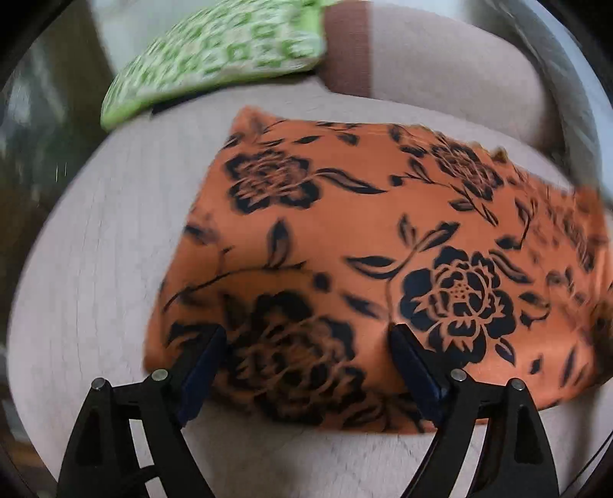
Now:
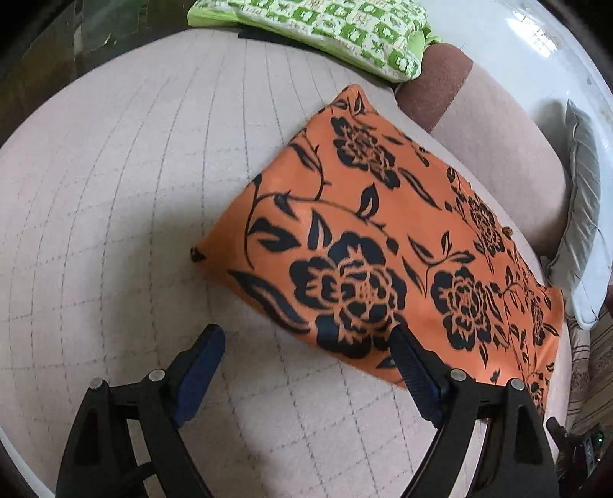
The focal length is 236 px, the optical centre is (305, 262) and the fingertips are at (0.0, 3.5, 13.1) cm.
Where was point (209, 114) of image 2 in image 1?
[139, 218]
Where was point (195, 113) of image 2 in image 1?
[131, 222]
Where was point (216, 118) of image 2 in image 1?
[146, 219]
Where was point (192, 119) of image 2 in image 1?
[129, 231]
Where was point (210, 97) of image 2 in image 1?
[138, 197]
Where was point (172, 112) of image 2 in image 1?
[114, 231]
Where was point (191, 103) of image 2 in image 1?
[126, 210]
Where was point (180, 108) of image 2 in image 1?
[119, 221]
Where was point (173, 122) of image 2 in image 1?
[115, 245]
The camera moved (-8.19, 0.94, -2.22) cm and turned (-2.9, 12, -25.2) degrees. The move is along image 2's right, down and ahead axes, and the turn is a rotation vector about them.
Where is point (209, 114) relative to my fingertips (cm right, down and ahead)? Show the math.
In image 1: (139, 218)
Lens distortion: too large to triangulate
Depth ≈ 17.7 cm
Right of the camera ≈ -9.1 cm
Down from the camera ≈ -14.0 cm
From the fingertips = (right, down, depth) − fingertips = (-9.1, -14.0, 17.7) − (0.0, 3.5, 13.1) = (-9.1, -17.5, 4.6) cm
Is that point where the fingertips would close? no
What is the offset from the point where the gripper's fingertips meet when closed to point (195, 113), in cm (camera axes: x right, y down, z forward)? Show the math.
In image 1: (131, 222)
Lens distortion: too large to triangulate
Depth ≈ 17.3 cm
Right of the camera ≈ -10.4 cm
Down from the camera ≈ -14.1 cm
From the fingertips = (right, down, depth) − fingertips = (-10.4, -14.1, 17.3) − (0.0, 3.5, 13.1) = (-10.4, -17.6, 4.2) cm
Is that point where the fingertips would close? no
